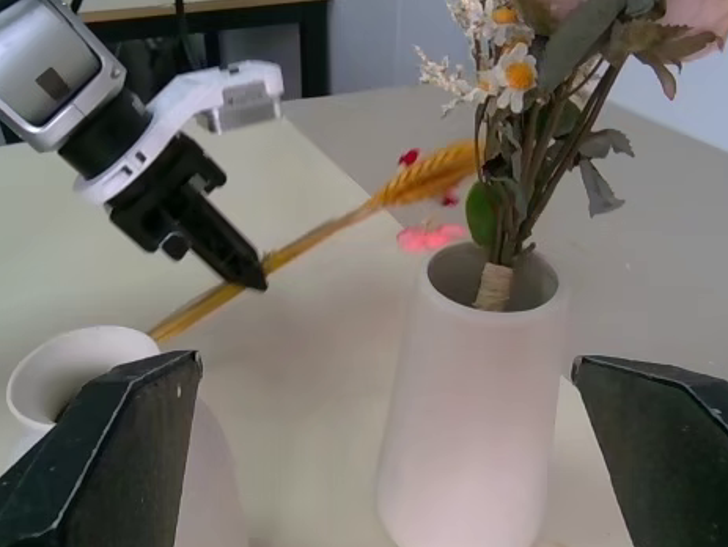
**nearer the camera? point 540,363 or point 639,453**
point 639,453

**Depth to point 381,527, please. Answer in centimeters.**
29.3cm

**By how much does the camera's distance to point 294,352 exceed its distance to point 159,209 (centimeters)?**
8.0cm

**Along the viewing direction, how far away is point 610,434 (centimeters)?**
9.4cm

